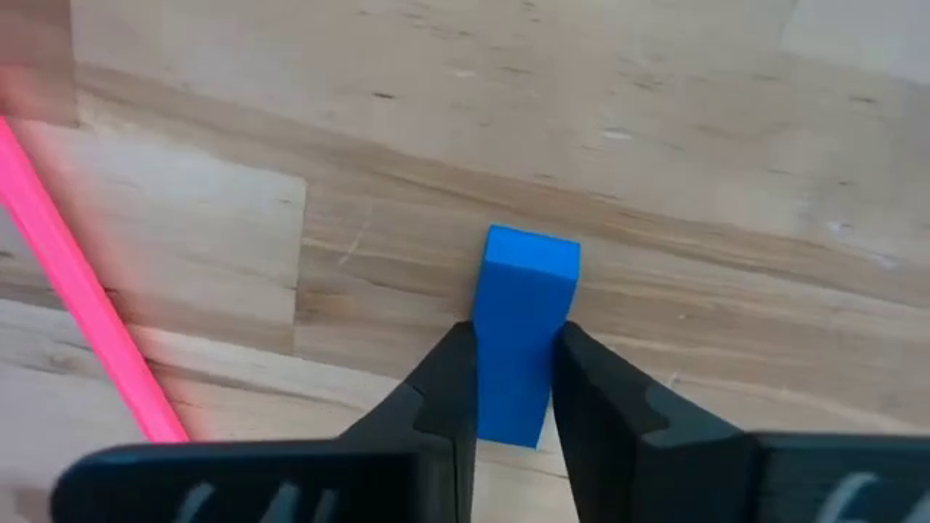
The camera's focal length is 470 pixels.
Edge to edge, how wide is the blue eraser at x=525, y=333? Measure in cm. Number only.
1.6

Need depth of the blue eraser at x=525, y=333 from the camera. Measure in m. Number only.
0.097

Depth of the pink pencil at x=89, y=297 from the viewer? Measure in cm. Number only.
9.9

